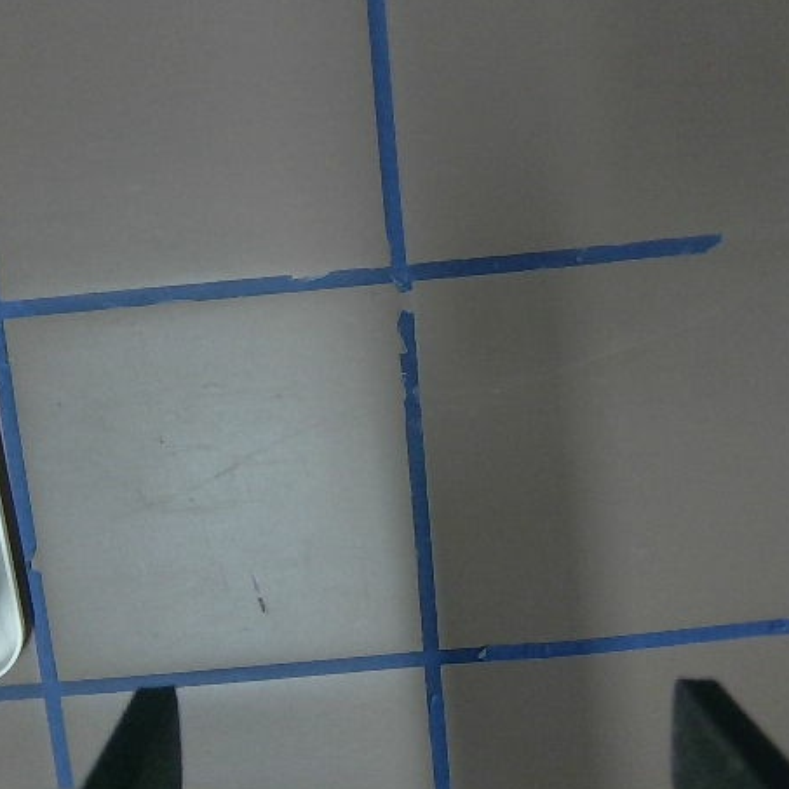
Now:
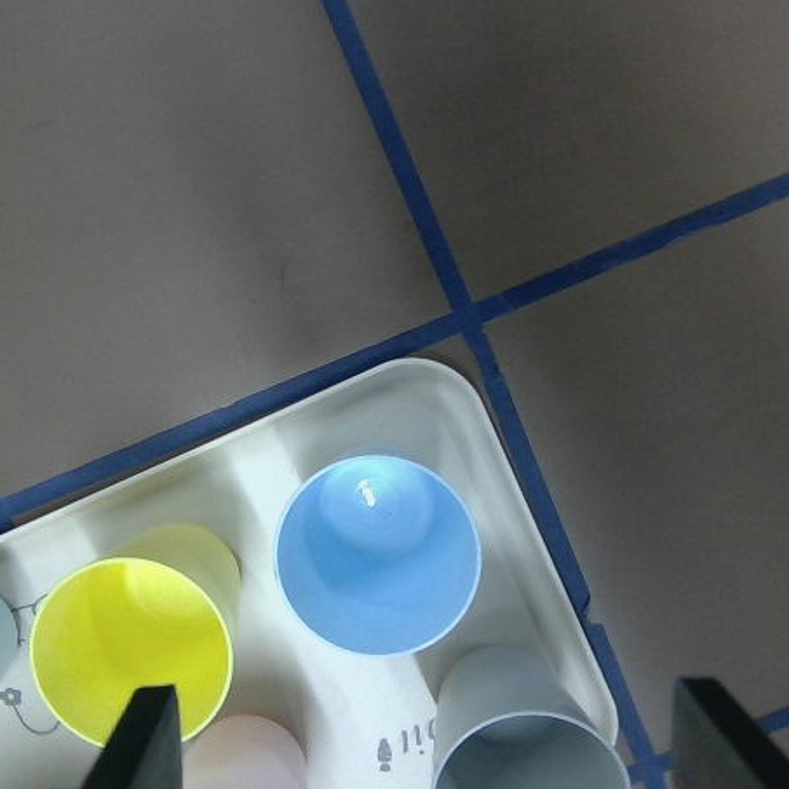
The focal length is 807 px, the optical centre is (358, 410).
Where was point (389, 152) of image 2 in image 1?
out of view
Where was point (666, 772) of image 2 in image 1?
[65, 698]
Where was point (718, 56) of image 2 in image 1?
[224, 176]
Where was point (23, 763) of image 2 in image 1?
out of view
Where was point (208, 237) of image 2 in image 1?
out of view
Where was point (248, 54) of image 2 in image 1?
out of view
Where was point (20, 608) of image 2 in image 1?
out of view
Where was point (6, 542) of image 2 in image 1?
out of view
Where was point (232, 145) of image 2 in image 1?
out of view
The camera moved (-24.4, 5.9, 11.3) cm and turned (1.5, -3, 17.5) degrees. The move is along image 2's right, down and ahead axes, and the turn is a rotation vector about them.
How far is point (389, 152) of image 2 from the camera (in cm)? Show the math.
Same point in image 1: out of view, so can't triangulate
Depth by eye ≈ 36.0 cm
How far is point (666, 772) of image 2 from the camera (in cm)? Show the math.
Same point in image 1: (65, 698)
Lens distortion: small
Without the rotation = (65, 698) rotated by (-1.5, 3, -17.5) degrees = (211, 786)
Shift in x = 211 − 666 = -455 px
Pixels from centre = 211 − 358 = -147 px
Depth = (focal length × move right − pixels from centre × move ahead) / shift = (807 × (-24.4) − (-147) × 11.3) / (-455) = (-19690.8 − (-1661.1)) / (-455) = -18029.7 / (-455) = 39.6 cm
